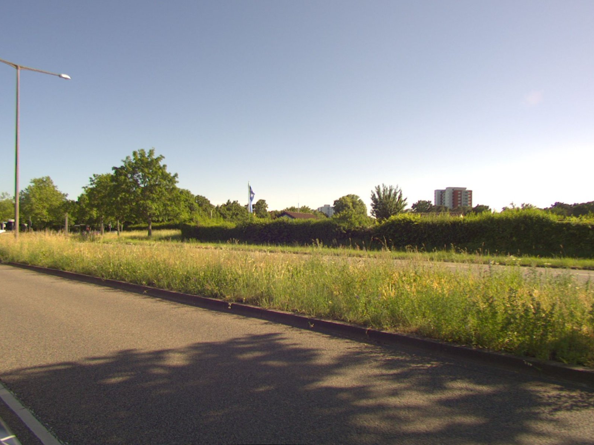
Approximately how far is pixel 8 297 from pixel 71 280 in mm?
2997

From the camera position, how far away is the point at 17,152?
22.7 metres

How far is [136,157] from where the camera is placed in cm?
5050

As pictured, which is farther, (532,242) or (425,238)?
(425,238)

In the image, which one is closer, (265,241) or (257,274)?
(257,274)

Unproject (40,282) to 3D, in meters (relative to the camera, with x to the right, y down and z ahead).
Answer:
(-7.59, 1.73, 10.45)

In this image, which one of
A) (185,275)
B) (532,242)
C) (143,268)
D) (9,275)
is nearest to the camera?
(185,275)

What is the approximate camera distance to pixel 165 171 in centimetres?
5457

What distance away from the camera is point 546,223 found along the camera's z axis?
76.5 feet

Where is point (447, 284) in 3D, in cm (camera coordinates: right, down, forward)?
(264, 107, 674)

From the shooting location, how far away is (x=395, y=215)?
32523 millimetres

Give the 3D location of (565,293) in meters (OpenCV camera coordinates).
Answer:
(4.25, 1.10, 6.22)

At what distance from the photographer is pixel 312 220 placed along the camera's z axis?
34.1 m

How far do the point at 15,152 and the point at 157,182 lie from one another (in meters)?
26.9

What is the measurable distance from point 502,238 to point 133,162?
45.7 meters

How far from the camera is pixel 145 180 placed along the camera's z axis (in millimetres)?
47756

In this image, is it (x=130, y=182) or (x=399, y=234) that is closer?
(x=399, y=234)

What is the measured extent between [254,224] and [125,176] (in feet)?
70.7

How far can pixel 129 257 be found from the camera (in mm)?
10862

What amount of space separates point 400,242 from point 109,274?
22.5 metres

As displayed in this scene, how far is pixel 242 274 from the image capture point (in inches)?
340

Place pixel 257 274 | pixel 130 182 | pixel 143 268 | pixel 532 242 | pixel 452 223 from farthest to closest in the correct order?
pixel 130 182 > pixel 452 223 > pixel 532 242 > pixel 143 268 > pixel 257 274

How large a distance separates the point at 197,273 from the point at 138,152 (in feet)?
151
